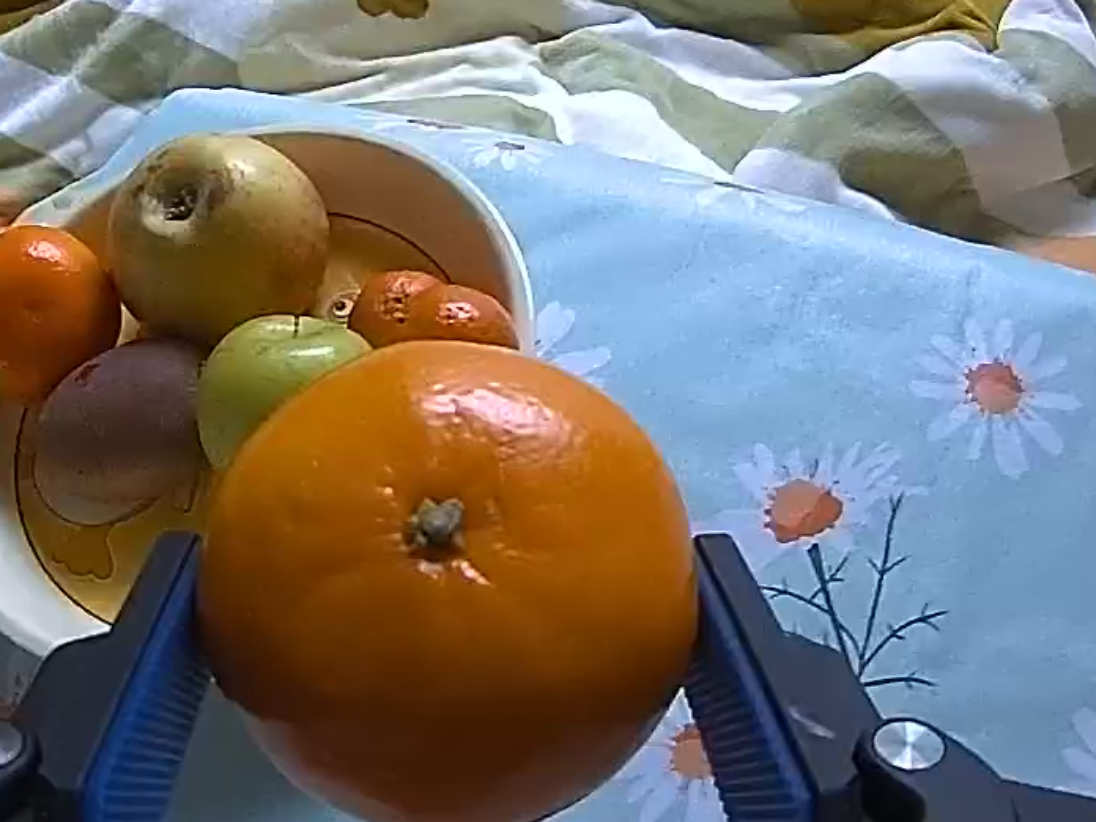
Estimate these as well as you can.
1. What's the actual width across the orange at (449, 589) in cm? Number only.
5.2
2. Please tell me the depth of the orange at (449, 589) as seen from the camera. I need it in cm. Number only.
8.8
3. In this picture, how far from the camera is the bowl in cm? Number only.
27.2
